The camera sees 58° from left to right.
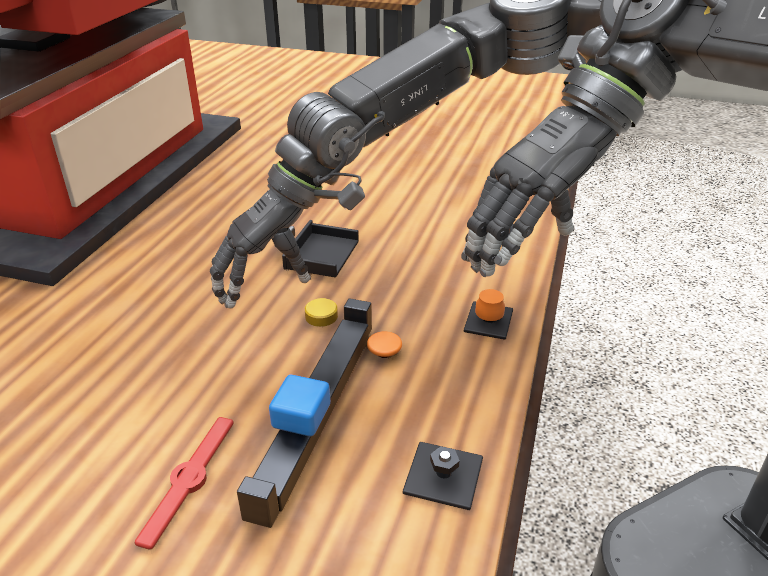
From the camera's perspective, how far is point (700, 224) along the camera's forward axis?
8.799 feet

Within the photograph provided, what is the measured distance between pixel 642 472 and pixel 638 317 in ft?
2.101

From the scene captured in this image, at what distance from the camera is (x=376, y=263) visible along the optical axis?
1049mm

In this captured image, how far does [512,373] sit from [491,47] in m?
0.389

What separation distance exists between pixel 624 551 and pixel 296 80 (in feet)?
4.138

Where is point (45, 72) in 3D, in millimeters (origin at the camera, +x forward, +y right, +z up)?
(1016, -492, 313)

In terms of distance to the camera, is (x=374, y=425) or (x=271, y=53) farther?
(x=271, y=53)

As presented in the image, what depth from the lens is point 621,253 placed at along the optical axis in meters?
2.515

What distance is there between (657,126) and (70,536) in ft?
11.200

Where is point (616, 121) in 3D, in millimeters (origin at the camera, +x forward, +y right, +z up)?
(526, 175, 125)

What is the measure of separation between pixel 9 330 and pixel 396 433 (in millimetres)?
538

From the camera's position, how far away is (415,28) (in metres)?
3.997

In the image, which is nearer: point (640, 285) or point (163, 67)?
point (163, 67)

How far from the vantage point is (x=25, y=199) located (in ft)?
3.383

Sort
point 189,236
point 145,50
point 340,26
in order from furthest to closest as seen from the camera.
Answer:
point 340,26, point 145,50, point 189,236

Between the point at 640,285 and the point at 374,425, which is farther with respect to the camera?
the point at 640,285

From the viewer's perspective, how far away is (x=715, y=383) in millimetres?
1963

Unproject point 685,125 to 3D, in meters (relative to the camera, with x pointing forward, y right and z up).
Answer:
(3.475, 1.500, 0.808)

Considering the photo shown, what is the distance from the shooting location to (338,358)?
835 millimetres

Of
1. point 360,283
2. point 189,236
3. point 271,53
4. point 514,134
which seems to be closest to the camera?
point 360,283

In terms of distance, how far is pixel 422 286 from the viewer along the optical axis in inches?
39.36

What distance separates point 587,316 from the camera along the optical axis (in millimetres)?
2214

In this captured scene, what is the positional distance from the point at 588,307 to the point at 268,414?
65.36 inches
